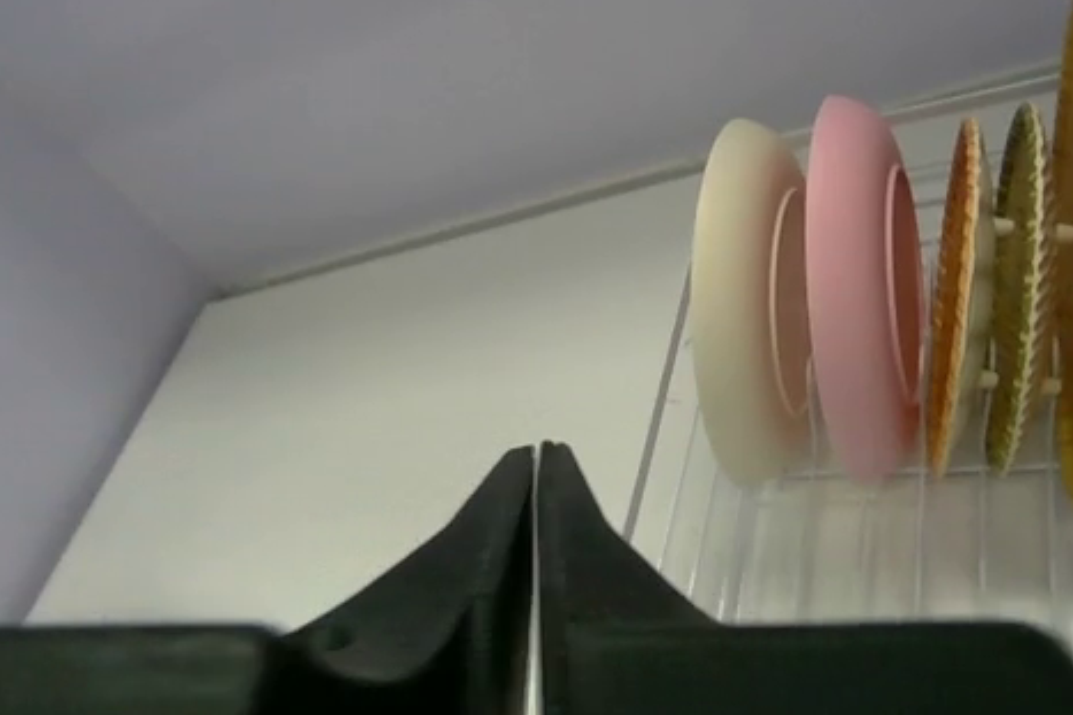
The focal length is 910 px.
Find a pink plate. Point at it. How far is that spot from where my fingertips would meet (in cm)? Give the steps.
Where the fingertips would meet: pixel (537, 462), depth ≈ 14.9 cm
Pink plate: pixel (865, 256), depth ≈ 37.1 cm
Forward = object depth - fingertip depth = 37.1 - 14.9 = 22.2 cm
Right of the fingertips ≈ 12.6 cm
Down from the fingertips ≈ -5.5 cm
Distance = √(forward² + right² + down²) = √(22.2² + 12.6² + (-5.5)²) = 26.1 cm
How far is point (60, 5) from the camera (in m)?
0.813
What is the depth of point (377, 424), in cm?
76.0
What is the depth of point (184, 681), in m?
0.033
